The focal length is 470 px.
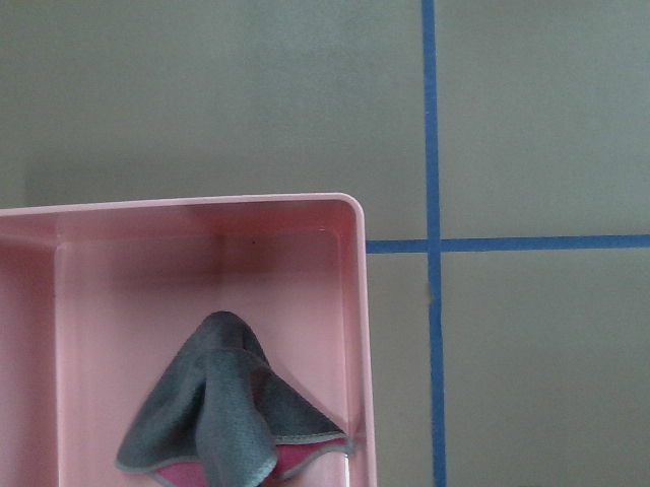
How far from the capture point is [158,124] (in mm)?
377

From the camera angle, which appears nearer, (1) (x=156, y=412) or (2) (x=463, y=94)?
(1) (x=156, y=412)

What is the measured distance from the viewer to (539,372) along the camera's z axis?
1.202ft

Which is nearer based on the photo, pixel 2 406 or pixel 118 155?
pixel 2 406

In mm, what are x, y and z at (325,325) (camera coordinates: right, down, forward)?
(-1, 65, 366)

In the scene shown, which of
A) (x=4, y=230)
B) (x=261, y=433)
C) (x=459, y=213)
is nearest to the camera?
(x=261, y=433)

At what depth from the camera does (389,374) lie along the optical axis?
0.366m

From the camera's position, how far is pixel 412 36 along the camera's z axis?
38.2 centimetres

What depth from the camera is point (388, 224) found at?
14.66 inches

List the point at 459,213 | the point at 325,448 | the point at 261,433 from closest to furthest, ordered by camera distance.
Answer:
the point at 261,433 → the point at 325,448 → the point at 459,213

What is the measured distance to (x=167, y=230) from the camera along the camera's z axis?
34.8cm

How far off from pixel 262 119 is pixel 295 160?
4.3 centimetres

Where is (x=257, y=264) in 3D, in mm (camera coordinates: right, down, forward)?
(-54, 18, 368)

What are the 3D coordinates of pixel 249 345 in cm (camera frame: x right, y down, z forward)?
(-5.7, 7.7, 34.9)

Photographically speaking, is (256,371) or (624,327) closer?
(256,371)

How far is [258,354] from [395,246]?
0.135 m

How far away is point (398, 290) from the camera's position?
1.212ft

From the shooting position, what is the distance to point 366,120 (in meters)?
0.378

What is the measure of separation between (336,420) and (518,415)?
141mm

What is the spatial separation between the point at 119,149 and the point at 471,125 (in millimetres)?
283

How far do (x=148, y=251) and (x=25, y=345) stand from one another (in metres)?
0.109

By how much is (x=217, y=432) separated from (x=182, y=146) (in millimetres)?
219

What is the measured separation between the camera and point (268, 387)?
333 millimetres
